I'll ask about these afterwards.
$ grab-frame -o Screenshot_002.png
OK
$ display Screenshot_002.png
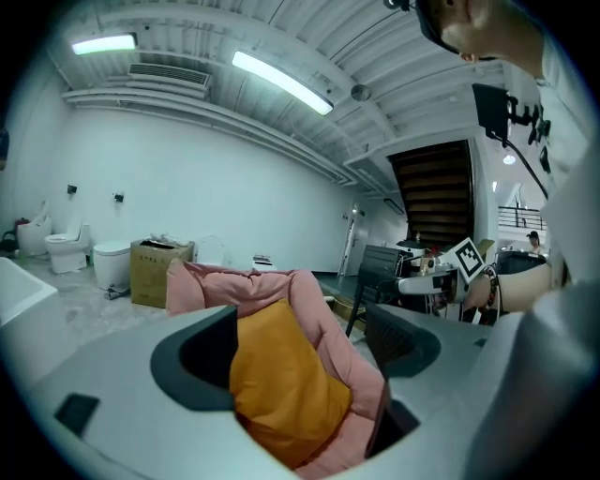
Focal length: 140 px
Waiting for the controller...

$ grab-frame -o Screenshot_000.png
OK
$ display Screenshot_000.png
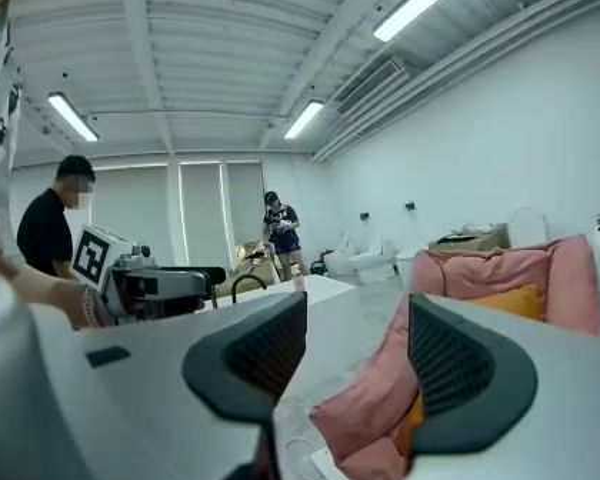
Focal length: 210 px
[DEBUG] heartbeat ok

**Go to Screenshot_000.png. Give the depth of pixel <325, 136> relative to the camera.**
4.11 meters

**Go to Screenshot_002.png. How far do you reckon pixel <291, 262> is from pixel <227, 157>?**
2.19 meters

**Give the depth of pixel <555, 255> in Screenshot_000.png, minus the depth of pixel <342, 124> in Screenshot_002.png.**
-1.43 meters

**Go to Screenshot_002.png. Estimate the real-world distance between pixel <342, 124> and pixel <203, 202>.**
2.44 meters

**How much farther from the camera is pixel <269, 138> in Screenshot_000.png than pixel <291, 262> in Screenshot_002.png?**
0.91 meters

